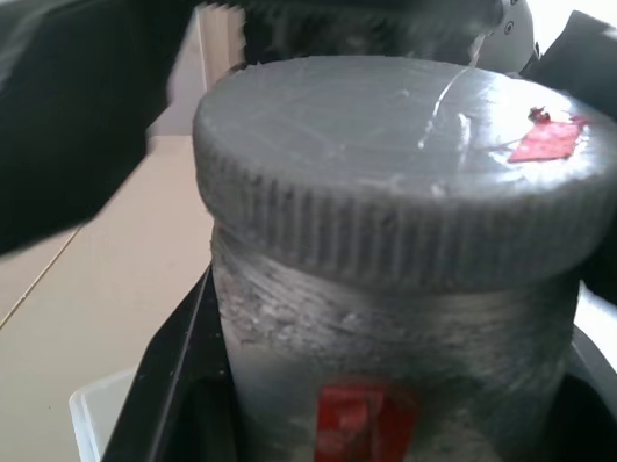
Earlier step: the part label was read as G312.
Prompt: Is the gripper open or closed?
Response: Partly open, around an object

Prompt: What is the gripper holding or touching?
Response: It appears to be gripping a grey metal container with a ridged lid.

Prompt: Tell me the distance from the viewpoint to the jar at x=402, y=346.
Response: 0.054 metres

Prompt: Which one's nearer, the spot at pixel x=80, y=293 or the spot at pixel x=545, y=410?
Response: the spot at pixel x=545, y=410

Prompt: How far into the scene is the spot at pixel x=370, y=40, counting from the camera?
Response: 0.082 metres

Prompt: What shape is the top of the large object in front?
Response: Round and flat

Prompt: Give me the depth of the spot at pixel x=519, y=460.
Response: 0.064 metres

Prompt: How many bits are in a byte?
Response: Eight bits

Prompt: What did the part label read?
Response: The part label read G312.

